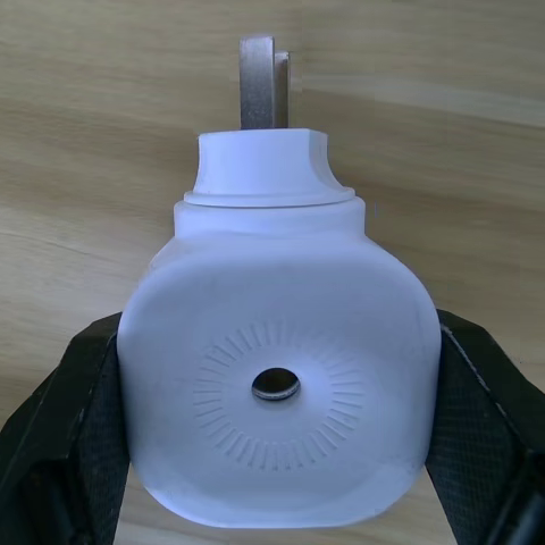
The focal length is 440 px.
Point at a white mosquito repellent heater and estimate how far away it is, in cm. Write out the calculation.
Position in the image: (275, 385)
Opposite edges: (141, 282), (419, 282)
Apparent size = 419 - 141 = 278 px
Real size ~ 4.7 cm
Distance = focal length * real size / apparent size = 440 * 4.7 / 278 = 7.4 cm
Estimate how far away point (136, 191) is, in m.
0.115
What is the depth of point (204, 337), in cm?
7.4
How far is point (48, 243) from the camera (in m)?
0.121
